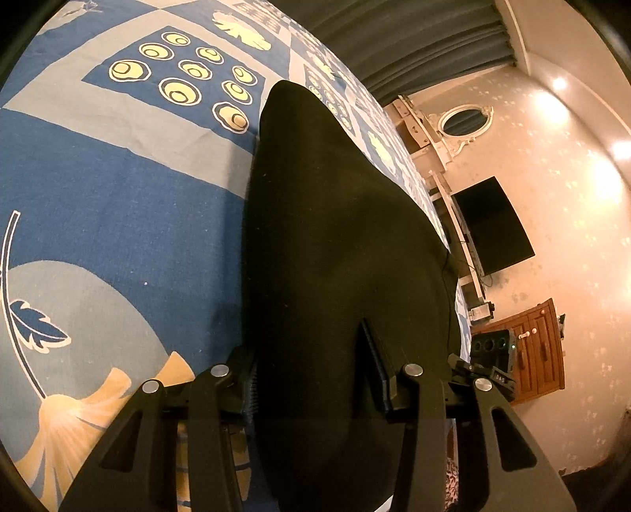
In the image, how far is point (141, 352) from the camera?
0.066 metres

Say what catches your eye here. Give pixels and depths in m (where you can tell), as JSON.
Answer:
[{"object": "television", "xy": [493, 223], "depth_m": 1.610}, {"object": "wooden cabinet", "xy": [532, 347]}, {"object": "black pants", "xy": [336, 243], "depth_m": 0.126}, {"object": "blue patterned bedspread", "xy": [118, 205], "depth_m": 0.074}]

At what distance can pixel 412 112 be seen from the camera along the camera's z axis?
2.242 m

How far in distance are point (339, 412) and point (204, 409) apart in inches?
2.24

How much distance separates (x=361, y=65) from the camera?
2.120 meters

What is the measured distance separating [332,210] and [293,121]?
0.066 m

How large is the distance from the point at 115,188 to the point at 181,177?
37 millimetres

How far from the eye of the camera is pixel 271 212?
0.377ft

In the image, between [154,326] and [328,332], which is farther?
[328,332]

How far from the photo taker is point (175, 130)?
0.355ft

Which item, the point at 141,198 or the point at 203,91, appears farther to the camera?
the point at 203,91

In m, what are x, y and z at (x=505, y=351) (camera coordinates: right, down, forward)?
(0.289, 0.135, 0.265)

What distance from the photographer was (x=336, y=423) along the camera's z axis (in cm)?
8.4

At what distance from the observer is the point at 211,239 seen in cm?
10.9

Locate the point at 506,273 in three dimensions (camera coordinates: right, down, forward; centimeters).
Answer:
(167.4, 9.5, 162.8)

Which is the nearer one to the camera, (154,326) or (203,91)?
(154,326)

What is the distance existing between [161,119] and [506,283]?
91.58 inches

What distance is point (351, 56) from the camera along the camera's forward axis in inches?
79.22
